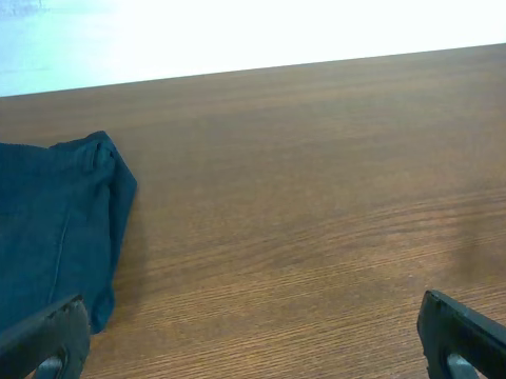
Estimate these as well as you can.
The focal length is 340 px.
Which way to the dark navy-blue cloth garment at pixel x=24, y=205 from the tool tip, left or right? -> Left, no doubt.
Along the gripper's forward direction, how far do the fingertips have left to the dark navy-blue cloth garment? -> Around 7.1in forward.
